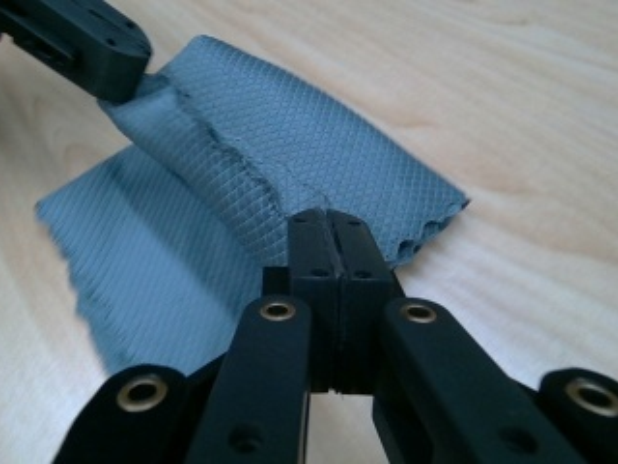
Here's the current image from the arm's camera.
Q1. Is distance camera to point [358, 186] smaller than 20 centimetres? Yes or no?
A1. Yes.

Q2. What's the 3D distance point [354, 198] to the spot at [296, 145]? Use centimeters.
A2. 2.8 centimetres.

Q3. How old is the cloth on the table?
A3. Can't tell from the photo

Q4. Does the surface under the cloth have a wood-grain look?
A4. Yes, the surface has a light wood-grain look.

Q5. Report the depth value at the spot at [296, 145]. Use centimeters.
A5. 14.3 centimetres.

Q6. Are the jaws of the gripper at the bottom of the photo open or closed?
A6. Closed

